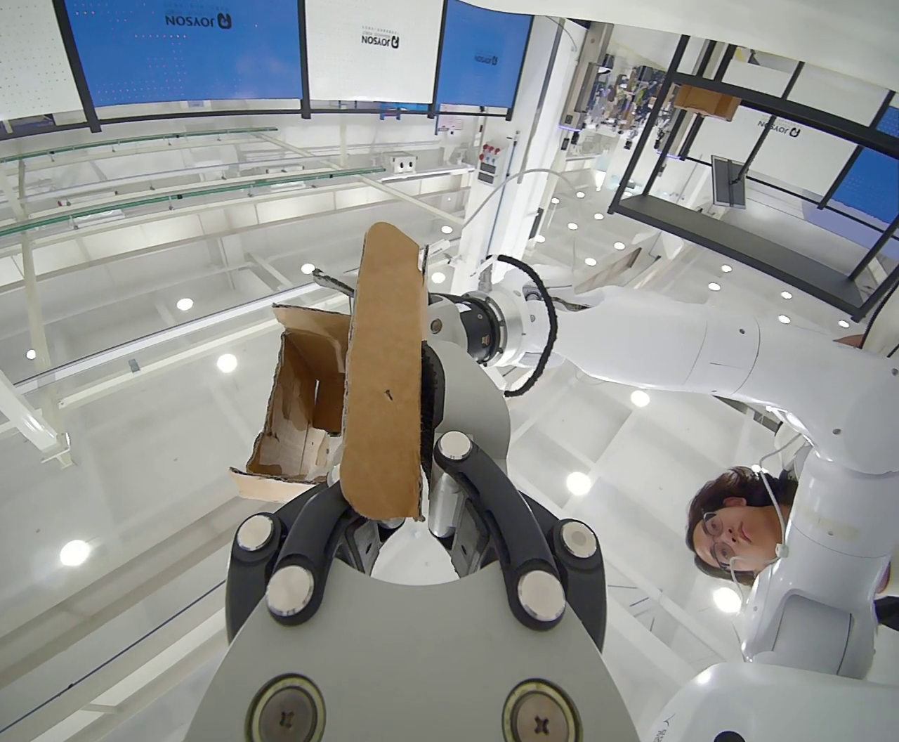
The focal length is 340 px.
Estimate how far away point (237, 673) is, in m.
0.049
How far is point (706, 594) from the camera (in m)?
2.949
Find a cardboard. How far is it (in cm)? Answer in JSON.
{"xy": [382, 402], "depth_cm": 8.8}
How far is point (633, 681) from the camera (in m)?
2.504
